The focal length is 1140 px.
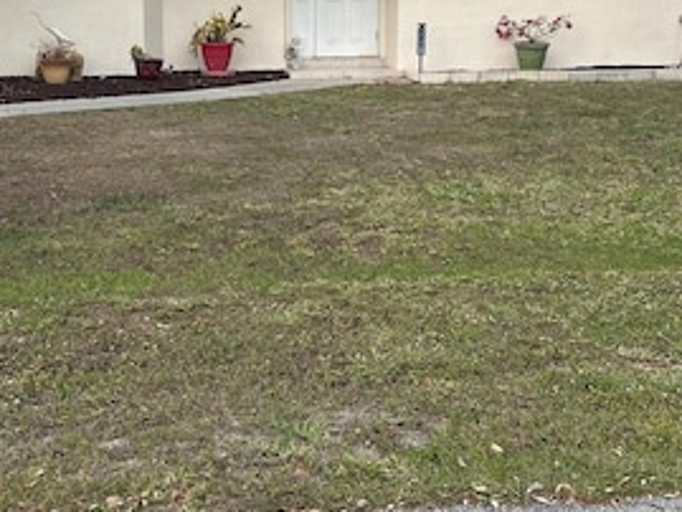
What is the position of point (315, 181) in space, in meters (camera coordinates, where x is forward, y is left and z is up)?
(8.83, 0.20, 0.59)

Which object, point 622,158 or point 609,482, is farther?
point 622,158

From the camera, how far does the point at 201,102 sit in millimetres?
13090

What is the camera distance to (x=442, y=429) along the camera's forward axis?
163 inches

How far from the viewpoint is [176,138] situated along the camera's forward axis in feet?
35.2

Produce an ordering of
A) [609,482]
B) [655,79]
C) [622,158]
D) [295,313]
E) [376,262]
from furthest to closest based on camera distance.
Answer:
1. [655,79]
2. [622,158]
3. [376,262]
4. [295,313]
5. [609,482]

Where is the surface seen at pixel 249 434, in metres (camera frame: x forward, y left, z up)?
(4.07, 0.32, -0.62)

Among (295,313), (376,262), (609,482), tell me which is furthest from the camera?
(376,262)

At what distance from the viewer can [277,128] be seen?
11.3m

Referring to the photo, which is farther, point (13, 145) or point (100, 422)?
point (13, 145)

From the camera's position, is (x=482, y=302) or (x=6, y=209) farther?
(x=6, y=209)

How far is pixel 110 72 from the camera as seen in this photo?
1531cm

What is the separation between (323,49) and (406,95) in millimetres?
3233

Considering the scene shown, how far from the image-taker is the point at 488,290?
19.6 ft

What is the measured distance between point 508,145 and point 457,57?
5.88 meters

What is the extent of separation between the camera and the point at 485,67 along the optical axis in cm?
1615

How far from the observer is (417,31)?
51.9ft

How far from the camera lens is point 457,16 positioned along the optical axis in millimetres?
15937

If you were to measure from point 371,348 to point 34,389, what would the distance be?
143 cm

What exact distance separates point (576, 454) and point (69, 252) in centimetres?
371

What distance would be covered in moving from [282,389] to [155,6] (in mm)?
12267

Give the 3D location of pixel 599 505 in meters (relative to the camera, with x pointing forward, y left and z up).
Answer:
(3.60, -0.77, -0.74)

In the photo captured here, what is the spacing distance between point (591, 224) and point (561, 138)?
3.47 m
